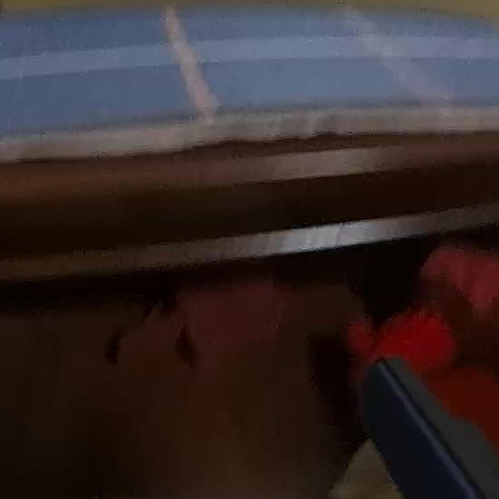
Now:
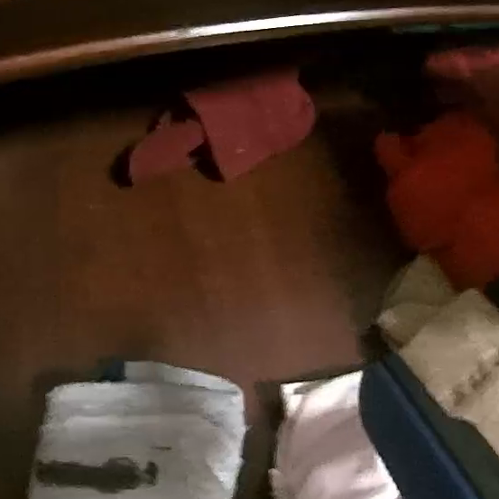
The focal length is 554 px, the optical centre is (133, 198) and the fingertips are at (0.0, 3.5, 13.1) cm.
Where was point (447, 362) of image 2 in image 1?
out of view
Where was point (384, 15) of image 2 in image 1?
[329, 242]
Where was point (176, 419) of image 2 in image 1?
out of view
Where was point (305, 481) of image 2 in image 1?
out of view
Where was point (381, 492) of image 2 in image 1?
out of view
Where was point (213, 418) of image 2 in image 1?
out of view
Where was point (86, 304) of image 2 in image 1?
[69, 456]
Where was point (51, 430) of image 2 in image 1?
out of view
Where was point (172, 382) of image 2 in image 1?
out of view
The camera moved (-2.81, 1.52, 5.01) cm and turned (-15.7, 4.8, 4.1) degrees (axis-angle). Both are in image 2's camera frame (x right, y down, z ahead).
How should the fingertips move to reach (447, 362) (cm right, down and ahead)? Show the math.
Match in image 1: out of view, so can't triangulate
Estimated depth ≈ 17.5 cm
Right of the camera ≈ 11.6 cm
Down from the camera ≈ 6.1 cm
From the fingertips = (right, down, depth) - fingertips = (11.6, 6.1, 17.5) - (0.0, 3.5, 13.1) = (11.6, 2.6, 4.4) cm
Between the fingers? no
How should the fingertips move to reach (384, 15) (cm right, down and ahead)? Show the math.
Match in image 1: (329, 242)
Lens distortion: too large to triangulate
Estimated depth ≈ 17.6 cm
Right of the camera ≈ 9.0 cm
Down from the camera ≈ -6.5 cm
From the fingertips = (right, down, depth) - fingertips = (9.0, -6.5, 17.6) - (0.0, 3.5, 13.1) = (9.0, -10.0, 4.5) cm
Between the fingers? no
